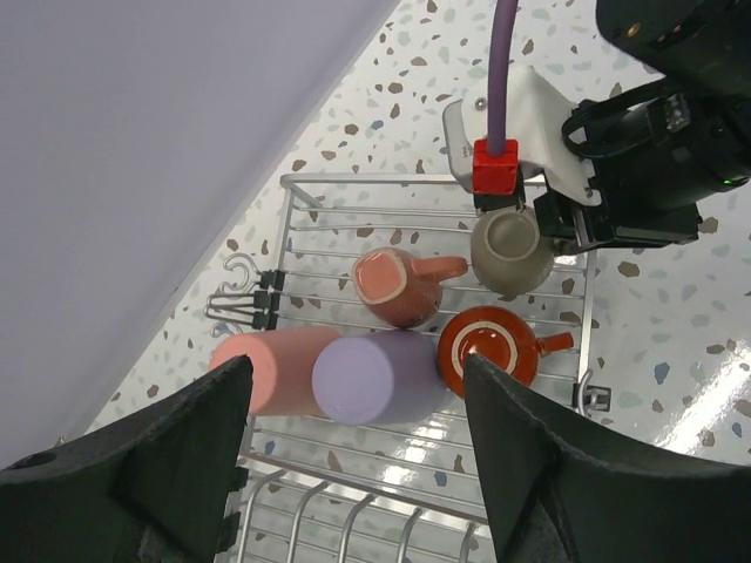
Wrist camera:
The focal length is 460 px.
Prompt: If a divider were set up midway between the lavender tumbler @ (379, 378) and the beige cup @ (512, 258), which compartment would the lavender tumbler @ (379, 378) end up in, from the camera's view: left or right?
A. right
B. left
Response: B.

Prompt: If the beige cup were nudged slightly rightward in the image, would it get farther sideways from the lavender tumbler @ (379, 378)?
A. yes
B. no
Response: A.

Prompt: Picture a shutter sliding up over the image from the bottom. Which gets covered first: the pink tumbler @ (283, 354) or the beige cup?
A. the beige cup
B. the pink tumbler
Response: B.

